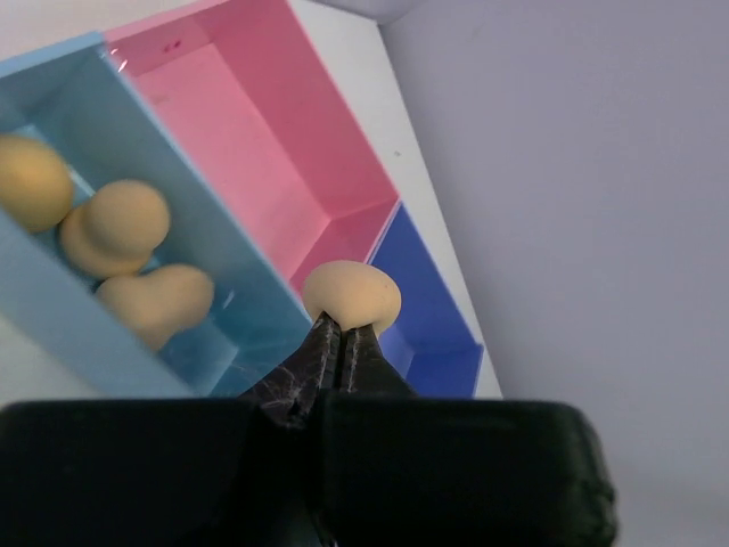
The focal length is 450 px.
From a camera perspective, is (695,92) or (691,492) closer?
(695,92)

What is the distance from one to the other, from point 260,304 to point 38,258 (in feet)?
0.365

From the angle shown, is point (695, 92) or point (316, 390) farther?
point (695, 92)

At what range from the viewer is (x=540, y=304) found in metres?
0.614

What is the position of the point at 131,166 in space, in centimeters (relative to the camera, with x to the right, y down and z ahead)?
(-10.7, -5.1, 20.3)

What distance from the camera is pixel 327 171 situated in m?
0.349

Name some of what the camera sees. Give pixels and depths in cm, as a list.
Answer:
- tan egg-shaped sponge (351, 295): 13.7 cm

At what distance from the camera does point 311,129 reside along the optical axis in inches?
12.99

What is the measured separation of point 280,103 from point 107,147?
15.1 cm

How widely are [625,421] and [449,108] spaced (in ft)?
1.610

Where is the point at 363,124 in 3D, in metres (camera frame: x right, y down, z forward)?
(-0.001, -0.162, 0.473)

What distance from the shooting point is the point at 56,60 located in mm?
153

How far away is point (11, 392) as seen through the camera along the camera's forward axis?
0.601 ft

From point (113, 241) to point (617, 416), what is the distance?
66.2cm

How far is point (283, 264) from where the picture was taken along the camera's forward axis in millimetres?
325

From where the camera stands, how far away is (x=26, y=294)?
6.40 inches

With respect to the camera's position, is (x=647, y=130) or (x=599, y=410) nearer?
(x=647, y=130)

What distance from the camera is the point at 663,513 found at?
2.085ft
